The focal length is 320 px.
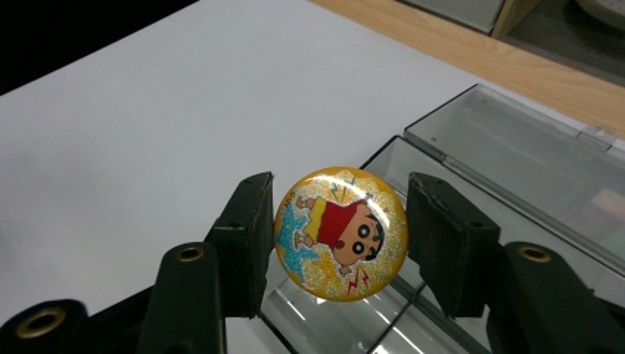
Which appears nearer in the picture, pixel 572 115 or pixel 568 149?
pixel 568 149

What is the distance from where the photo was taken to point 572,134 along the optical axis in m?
0.239

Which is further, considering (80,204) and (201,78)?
(201,78)

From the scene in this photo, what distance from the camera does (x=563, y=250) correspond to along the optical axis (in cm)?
15.5

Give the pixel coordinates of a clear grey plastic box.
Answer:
[507, 207]

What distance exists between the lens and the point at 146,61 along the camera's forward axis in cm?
32.1

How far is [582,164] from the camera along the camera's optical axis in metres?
0.223

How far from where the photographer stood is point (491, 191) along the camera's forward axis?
16.7cm

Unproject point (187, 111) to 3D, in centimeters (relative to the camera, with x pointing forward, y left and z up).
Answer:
(27.6, 10.7, 5.6)

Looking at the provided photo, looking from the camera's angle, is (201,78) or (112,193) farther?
(201,78)

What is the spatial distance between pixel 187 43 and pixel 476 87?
285 mm

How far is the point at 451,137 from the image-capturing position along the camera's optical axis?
8.25 inches

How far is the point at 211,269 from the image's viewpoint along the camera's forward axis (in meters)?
0.063

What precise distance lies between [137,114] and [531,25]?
65.86 inches

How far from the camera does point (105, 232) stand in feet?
0.696

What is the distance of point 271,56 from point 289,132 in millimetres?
105

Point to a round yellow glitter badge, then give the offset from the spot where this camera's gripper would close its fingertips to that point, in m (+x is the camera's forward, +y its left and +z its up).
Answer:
[339,233], offset (-0.022, 0.001, -0.009)

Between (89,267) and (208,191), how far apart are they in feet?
0.281

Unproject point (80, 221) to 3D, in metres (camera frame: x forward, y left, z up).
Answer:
(0.217, 0.158, -0.031)
